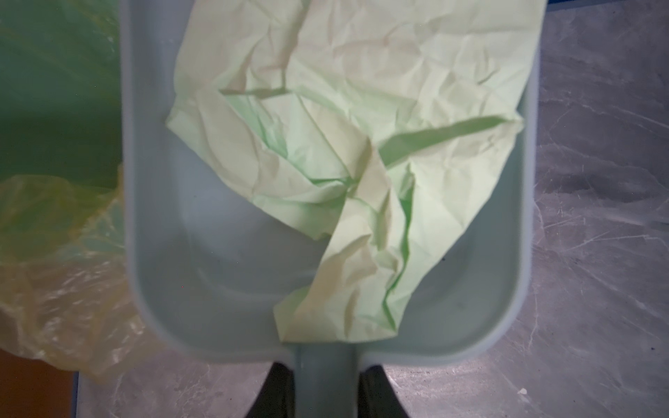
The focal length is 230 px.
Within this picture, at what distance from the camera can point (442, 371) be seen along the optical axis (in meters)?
0.337

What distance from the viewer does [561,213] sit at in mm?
375

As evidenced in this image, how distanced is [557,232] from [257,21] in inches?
19.60

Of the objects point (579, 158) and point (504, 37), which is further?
point (579, 158)

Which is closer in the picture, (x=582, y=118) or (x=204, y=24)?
(x=204, y=24)

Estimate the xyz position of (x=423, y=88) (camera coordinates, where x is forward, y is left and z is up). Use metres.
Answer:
(0.061, -0.025, 0.028)

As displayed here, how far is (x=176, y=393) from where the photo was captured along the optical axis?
345 mm

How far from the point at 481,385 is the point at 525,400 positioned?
2.39 inches

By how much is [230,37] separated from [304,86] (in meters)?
0.028

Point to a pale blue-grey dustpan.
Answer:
(217, 253)

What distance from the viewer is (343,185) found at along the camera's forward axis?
72 millimetres

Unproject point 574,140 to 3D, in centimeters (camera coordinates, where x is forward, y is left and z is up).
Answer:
(39.8, -42.3, 10.2)

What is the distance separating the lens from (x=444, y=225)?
0.218 ft

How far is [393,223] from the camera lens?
2.43 inches

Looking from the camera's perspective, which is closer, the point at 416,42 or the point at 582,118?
the point at 416,42

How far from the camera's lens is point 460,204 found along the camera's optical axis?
6.5cm

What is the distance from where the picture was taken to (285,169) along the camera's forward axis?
0.072 m

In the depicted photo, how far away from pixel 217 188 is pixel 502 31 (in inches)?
4.04
